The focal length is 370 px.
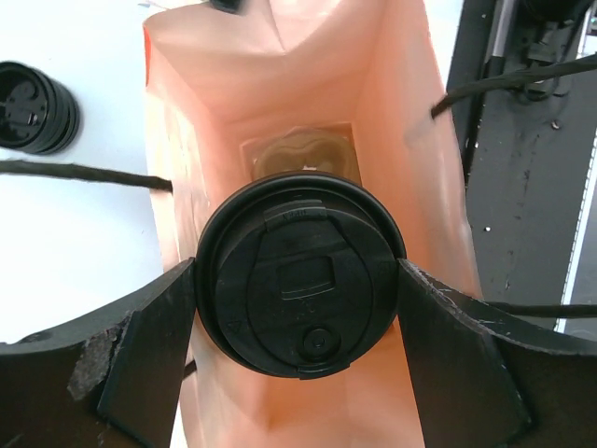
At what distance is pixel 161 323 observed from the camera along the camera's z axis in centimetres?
10.7

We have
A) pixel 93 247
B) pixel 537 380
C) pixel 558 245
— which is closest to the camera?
pixel 537 380

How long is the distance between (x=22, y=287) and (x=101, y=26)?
323mm

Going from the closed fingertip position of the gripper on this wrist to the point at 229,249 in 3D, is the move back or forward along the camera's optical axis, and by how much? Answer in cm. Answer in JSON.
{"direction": "back", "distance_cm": 2.1}

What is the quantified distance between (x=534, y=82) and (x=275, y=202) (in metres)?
0.38

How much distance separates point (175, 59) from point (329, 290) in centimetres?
12.7

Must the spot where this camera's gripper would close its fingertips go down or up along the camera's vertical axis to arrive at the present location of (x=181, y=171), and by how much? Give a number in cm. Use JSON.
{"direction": "up", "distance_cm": 4.3}

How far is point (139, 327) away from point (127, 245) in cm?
36.5

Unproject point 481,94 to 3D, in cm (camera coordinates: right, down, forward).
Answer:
(19.6, -14.4, 39.3)

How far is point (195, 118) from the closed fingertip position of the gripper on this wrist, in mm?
105

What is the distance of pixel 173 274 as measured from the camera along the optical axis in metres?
0.12

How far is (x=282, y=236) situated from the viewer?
12.9 cm

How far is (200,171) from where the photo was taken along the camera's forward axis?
190 millimetres

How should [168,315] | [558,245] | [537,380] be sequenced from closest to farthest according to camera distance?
[537,380]
[168,315]
[558,245]

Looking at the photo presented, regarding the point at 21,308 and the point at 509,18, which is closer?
the point at 509,18

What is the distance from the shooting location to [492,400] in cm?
7.5

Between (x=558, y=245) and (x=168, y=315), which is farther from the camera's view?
(x=558, y=245)

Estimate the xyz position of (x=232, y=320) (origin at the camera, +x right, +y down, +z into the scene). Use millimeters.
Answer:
(-25, 35, 134)

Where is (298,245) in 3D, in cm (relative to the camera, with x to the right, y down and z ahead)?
(-0.1, 0.6, 13.0)

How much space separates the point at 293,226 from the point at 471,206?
0.32 meters

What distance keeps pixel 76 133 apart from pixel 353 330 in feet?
1.41

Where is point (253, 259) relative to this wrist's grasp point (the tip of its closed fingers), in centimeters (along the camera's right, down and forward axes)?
(-1.5, -0.6, -2.0)

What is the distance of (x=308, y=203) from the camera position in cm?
13.0

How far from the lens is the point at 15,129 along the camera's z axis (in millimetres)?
395

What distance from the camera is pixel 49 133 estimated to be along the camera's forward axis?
386mm

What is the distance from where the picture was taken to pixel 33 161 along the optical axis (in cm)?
41.5

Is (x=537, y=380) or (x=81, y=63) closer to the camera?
(x=537, y=380)
